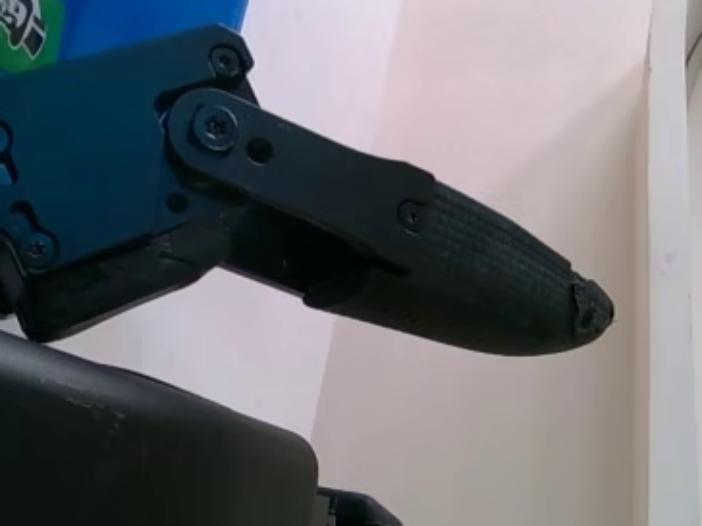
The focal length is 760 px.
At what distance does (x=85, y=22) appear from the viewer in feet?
0.974

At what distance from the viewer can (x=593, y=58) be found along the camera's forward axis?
1.093 metres

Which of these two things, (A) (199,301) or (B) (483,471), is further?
(B) (483,471)

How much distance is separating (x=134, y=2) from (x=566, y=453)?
30.59 inches

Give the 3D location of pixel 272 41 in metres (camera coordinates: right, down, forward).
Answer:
(-0.052, -0.148, 0.500)

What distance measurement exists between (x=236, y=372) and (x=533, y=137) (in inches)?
28.44

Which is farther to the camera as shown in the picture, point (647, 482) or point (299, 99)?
point (647, 482)

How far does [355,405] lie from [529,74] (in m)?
0.531

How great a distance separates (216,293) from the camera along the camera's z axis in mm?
453

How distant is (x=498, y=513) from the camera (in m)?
0.911

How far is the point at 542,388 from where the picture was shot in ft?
3.116

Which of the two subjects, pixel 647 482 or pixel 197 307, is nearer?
pixel 197 307

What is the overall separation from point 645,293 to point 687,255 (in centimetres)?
5.5

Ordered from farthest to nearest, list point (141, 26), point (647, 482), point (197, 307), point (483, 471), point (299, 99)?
point (483, 471), point (647, 482), point (299, 99), point (197, 307), point (141, 26)

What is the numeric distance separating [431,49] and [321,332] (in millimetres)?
681

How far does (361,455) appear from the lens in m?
0.977

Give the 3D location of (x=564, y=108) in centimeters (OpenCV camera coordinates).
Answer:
(29.2, -21.4, 108.0)

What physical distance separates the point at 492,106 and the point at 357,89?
1.576 ft

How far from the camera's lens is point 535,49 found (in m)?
1.122

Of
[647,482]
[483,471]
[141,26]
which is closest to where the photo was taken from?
[141,26]

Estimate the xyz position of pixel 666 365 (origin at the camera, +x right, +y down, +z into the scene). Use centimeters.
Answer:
(29.7, 9.7, 75.7)

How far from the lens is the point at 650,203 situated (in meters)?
0.828

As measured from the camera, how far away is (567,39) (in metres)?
1.114
